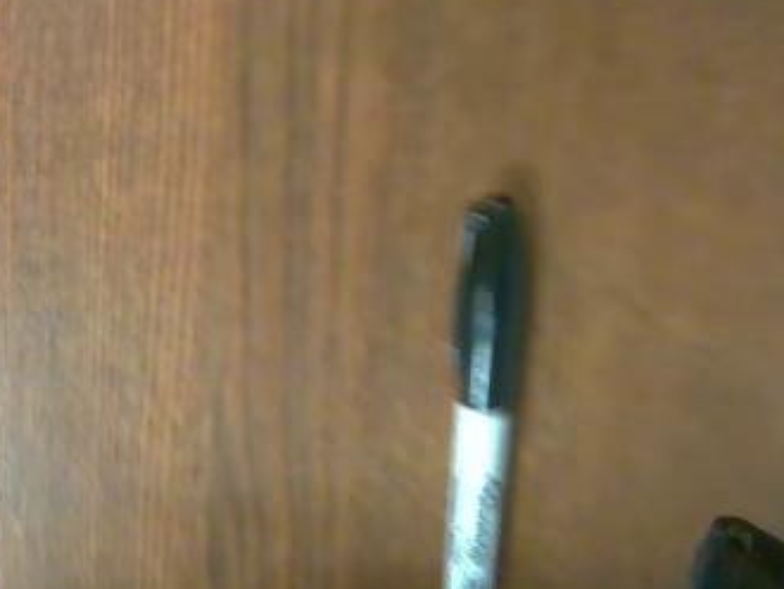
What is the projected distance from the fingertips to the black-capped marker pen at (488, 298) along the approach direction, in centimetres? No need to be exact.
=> 9 centimetres
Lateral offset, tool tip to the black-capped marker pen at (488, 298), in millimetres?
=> 32 millimetres to the right
